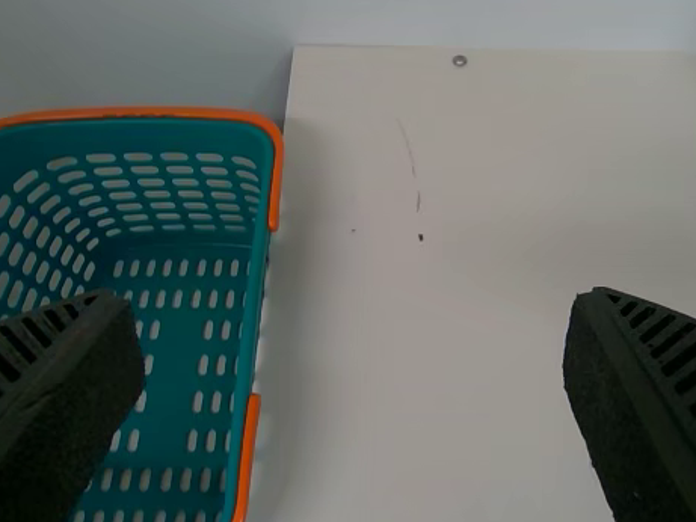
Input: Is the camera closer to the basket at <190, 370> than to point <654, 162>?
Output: No
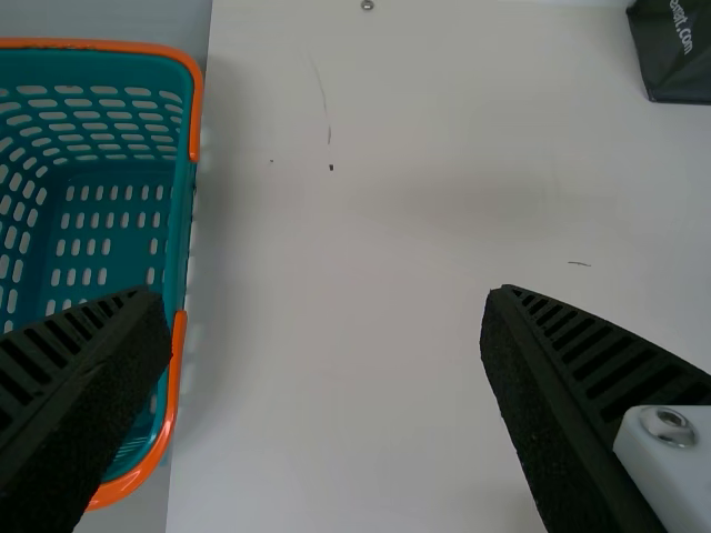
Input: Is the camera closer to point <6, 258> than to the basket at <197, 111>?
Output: No
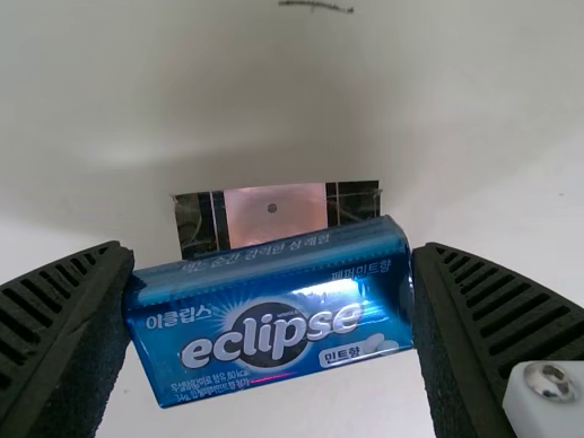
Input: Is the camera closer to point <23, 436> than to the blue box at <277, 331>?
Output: Yes
